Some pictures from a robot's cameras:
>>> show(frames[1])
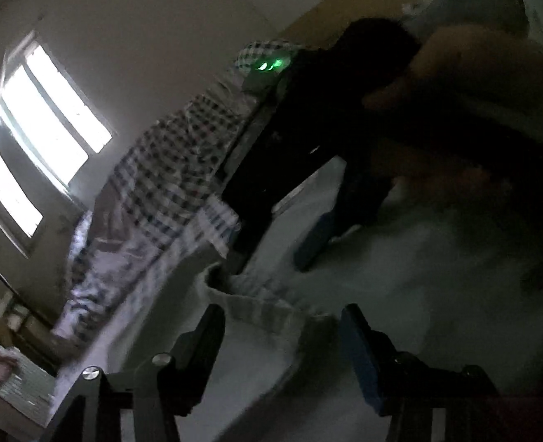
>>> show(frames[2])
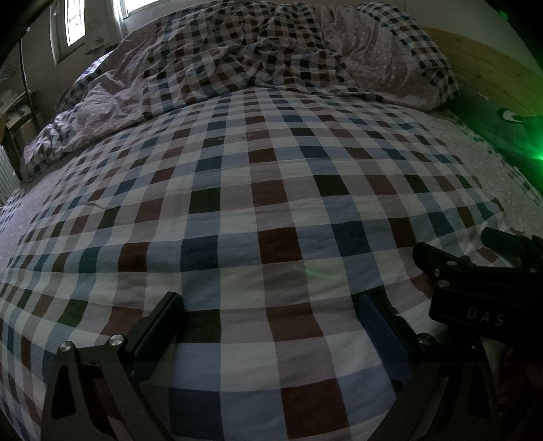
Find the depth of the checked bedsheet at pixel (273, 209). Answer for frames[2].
~15.1 centimetres.

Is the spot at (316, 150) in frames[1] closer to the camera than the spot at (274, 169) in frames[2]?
Yes.

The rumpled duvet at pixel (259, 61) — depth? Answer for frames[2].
~42.2 centimetres.

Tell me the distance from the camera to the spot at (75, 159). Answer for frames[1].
~116.5 centimetres.

